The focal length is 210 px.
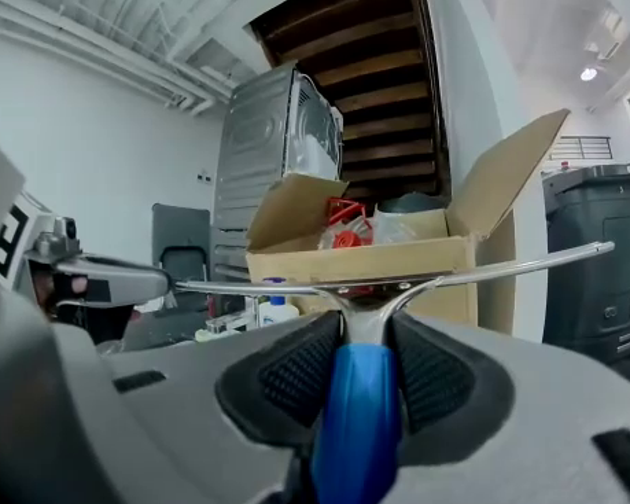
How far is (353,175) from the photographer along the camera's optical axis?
2274 millimetres

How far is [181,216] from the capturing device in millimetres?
2122

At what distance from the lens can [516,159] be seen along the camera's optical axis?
0.738 ft

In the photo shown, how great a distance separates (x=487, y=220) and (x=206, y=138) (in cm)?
299.3

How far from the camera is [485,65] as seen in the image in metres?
0.323

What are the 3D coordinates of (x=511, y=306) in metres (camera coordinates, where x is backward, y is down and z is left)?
(-0.405, 0.179, -0.512)

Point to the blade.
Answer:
(393,275)

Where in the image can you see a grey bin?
(605,278)

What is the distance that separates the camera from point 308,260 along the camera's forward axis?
0.423m

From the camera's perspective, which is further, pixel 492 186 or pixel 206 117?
pixel 206 117

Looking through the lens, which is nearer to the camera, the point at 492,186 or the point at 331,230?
the point at 492,186

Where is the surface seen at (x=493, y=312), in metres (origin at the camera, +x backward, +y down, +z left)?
(-0.551, 0.243, -0.596)

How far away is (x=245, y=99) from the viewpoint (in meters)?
0.943

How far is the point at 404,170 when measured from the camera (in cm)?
195.7

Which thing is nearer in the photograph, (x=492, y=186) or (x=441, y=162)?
(x=492, y=186)

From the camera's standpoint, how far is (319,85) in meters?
0.948

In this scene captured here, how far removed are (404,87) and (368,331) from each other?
1874 mm

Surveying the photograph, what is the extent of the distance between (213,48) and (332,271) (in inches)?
91.72

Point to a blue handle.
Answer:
(357, 420)

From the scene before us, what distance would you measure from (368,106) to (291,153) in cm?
110.9
